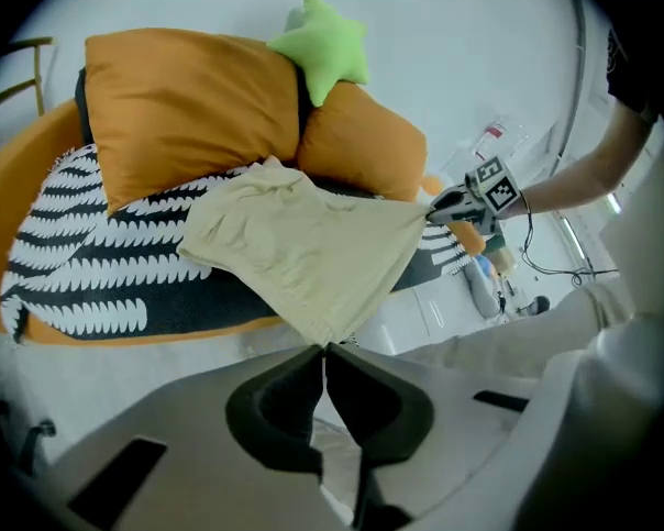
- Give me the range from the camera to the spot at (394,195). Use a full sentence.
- The spot at (394,195) sits 62.2 cm from the camera.
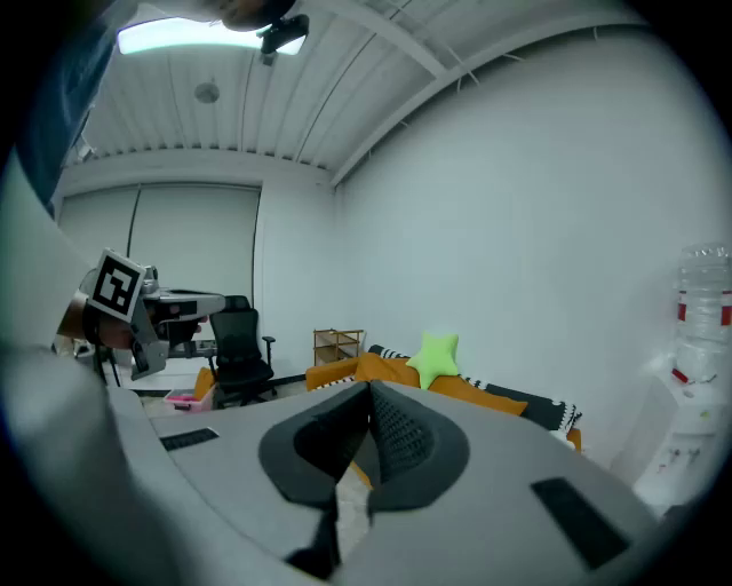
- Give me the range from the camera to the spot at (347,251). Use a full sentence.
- The spot at (347,251) sits 230.7 cm from the camera.
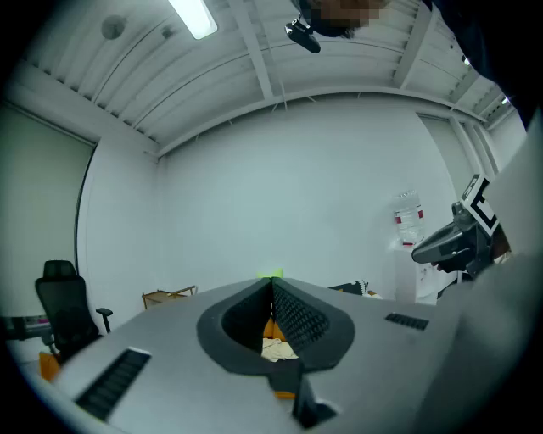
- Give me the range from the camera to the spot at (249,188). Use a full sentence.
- The spot at (249,188) sits 139.8 cm from the camera.
